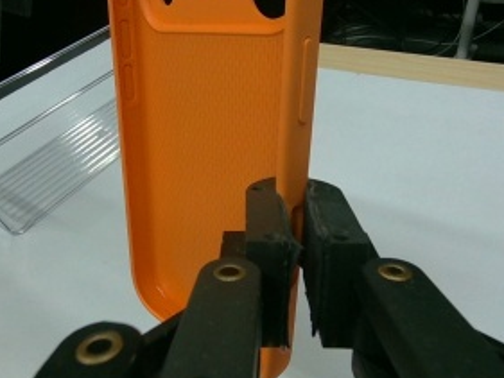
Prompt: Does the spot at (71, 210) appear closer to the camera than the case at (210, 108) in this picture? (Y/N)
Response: N

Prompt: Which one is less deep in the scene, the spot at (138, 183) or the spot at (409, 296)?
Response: Pretty sure it's the spot at (409, 296).

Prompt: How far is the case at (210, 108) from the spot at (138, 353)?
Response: That's roughly 6.3 cm.

